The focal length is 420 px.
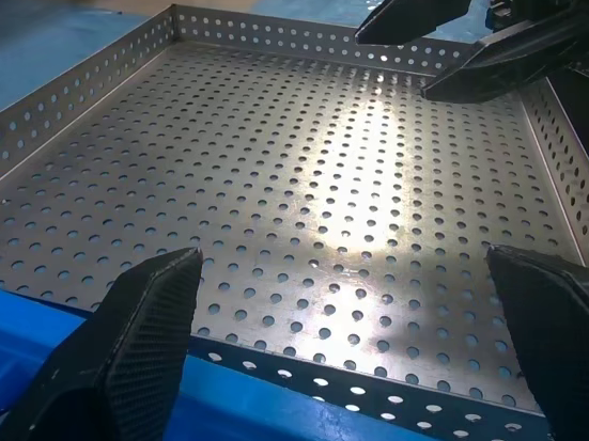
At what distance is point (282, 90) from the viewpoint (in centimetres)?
42.8

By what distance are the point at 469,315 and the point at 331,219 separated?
4.10 inches

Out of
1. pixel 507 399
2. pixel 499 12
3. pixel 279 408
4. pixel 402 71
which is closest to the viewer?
pixel 279 408

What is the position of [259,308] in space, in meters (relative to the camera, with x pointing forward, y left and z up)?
(0.229, 0.019, -0.048)

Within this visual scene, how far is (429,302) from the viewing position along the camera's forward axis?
0.771 feet

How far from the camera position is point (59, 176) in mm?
309

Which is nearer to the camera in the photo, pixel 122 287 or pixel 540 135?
pixel 122 287

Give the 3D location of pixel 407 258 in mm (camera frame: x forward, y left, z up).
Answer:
(260, -70, -24)

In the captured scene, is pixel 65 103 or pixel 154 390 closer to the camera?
pixel 154 390

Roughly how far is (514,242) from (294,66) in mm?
309

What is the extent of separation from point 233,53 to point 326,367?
407mm

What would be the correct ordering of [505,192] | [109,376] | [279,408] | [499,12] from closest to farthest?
[109,376], [279,408], [499,12], [505,192]

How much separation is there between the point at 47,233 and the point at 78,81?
16.7 cm

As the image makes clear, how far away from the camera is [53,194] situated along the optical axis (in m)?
0.294

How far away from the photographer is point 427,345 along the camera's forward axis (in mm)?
214

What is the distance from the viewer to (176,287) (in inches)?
3.54

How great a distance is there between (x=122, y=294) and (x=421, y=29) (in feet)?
0.817

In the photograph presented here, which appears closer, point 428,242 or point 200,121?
point 428,242

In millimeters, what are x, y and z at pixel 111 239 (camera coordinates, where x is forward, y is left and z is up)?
(264, 114, -12)

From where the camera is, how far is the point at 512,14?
0.229 meters

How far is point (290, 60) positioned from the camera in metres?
0.484

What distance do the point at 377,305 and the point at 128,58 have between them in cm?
36.5

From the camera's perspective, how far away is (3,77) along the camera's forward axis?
42.7 cm
